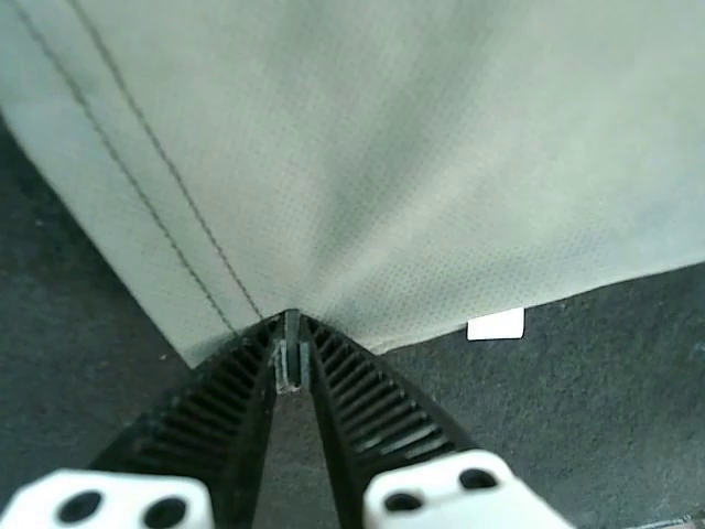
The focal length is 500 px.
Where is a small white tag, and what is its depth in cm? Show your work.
Pixel: (496, 324)
Edge pixels: (468, 325), (524, 323)
Size in the image = √((524 − 468)² + (325 − 323)²) = 56 px
Physical size ≈ 1.8 cm
Depth = focal length × physical size ÷ size in the image = 500 × 1.8 ÷ 56 = 16.1 cm
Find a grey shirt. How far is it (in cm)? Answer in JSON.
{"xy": [376, 165], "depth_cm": 14.3}
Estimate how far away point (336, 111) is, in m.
0.137
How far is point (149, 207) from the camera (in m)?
0.137
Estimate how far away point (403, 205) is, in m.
0.147
